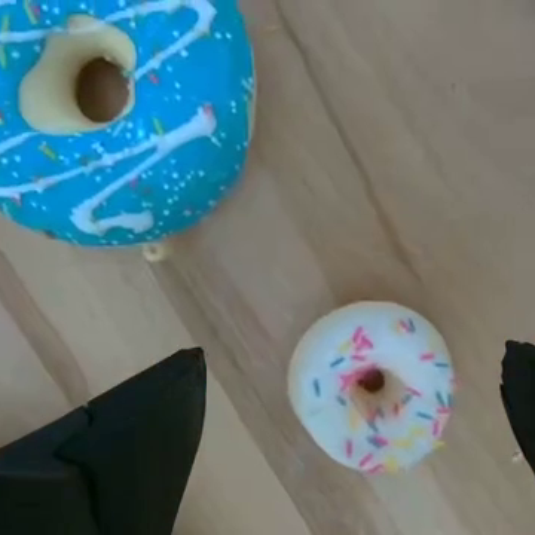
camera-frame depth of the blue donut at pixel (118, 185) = 4.6 inches
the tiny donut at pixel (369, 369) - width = 1.9 inches
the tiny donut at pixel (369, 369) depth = 5.7 inches
